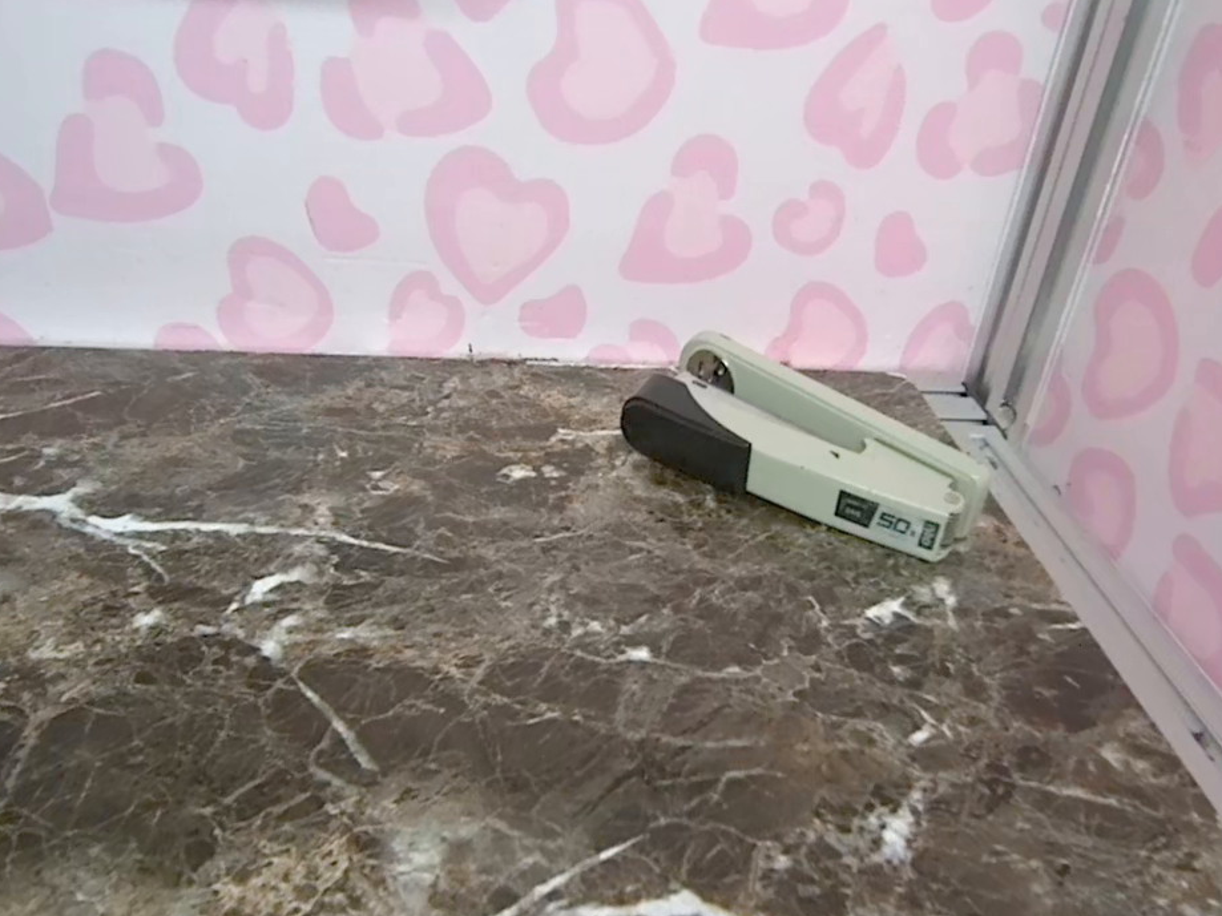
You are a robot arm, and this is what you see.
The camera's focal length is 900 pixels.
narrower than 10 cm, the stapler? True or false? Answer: true
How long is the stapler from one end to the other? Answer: The object referred to as the stapler is roughly 15 cm long.
